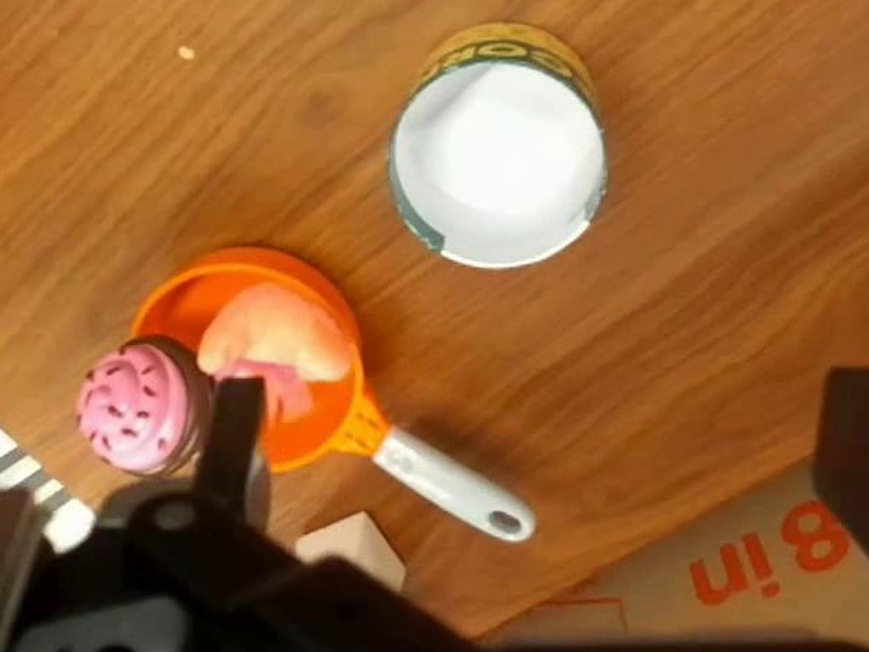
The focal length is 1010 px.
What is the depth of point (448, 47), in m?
0.326
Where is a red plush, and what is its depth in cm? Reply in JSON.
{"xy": [277, 329], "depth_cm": 34.7}
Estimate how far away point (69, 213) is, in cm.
39.1
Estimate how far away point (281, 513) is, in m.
0.439
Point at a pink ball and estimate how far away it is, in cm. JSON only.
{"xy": [131, 409], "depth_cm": 33.9}
